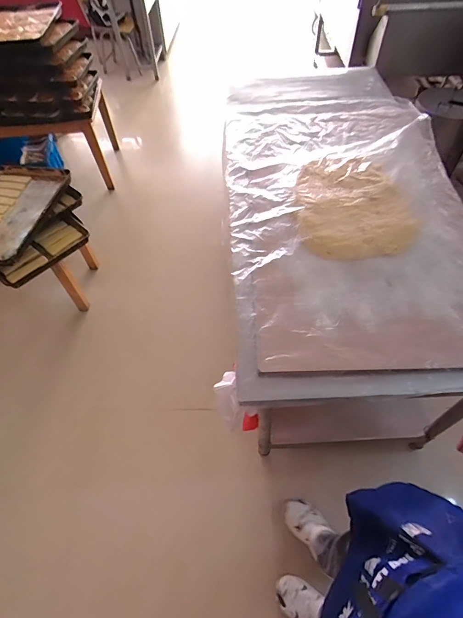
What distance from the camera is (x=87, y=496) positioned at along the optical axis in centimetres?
157.7

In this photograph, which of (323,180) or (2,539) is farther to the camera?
(2,539)

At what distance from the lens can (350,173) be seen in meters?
1.246

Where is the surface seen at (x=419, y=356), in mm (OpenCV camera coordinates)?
(465, 118, 868)

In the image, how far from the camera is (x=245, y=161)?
140.1 cm

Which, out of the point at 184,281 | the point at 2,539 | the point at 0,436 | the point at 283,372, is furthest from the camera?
the point at 184,281

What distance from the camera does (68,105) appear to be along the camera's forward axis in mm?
2183

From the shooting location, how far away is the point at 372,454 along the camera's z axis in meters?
1.543

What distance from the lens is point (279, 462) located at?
5.112ft

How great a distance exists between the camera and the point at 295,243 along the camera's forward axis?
1.086 meters

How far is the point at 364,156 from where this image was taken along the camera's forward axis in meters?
1.288

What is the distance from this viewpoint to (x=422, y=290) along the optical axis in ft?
3.252

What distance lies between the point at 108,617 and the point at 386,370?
1.435 meters

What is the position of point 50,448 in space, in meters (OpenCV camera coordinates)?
(-0.873, 0.671, 1.695)

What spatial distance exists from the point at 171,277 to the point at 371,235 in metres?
1.350

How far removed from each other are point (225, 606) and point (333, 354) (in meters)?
1.196

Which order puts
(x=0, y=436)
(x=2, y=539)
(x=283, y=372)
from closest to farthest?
(x=283, y=372)
(x=2, y=539)
(x=0, y=436)

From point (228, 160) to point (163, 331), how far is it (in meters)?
1.033

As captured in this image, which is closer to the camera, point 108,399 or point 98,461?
point 98,461

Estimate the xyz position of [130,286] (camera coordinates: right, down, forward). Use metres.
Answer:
(-0.625, -0.141, 2.174)

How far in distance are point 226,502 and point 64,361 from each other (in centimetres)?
112.5

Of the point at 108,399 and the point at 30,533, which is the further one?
the point at 108,399

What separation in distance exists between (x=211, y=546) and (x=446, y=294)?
136.5cm
